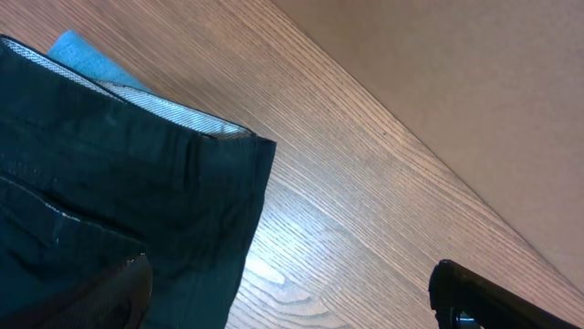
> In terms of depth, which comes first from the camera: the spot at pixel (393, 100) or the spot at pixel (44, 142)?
The spot at pixel (44, 142)
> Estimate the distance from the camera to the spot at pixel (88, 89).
23.3 centimeters
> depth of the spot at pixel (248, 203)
26.1 centimeters
